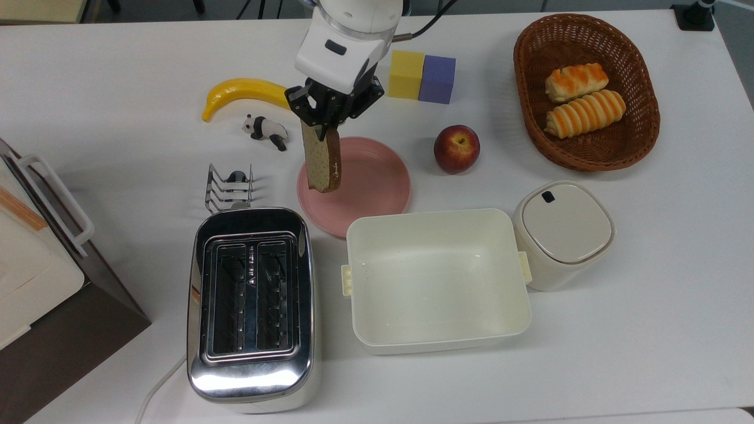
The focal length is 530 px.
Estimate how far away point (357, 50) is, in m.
0.526
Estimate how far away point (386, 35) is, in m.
0.539
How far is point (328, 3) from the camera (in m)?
0.517
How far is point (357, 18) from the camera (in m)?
0.512
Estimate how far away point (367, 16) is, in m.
0.511
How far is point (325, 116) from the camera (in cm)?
68.0
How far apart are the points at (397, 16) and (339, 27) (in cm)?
6.1
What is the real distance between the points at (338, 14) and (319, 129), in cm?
21.6
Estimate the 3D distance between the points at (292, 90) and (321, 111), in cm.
4.9
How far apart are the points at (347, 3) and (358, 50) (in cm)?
4.6
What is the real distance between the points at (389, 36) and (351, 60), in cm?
5.5
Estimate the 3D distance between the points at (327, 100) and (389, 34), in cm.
13.2
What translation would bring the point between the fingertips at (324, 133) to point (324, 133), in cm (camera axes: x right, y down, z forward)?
0.2, 0.2, -2.1
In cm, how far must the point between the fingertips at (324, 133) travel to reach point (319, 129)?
2.8
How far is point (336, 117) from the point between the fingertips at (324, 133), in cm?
4.5
